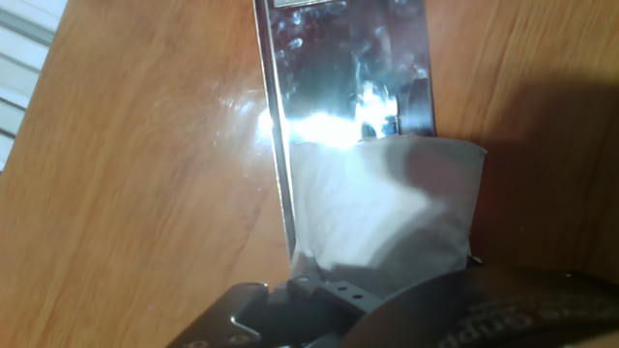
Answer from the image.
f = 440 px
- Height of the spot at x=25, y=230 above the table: 0.000 m
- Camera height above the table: 0.279 m
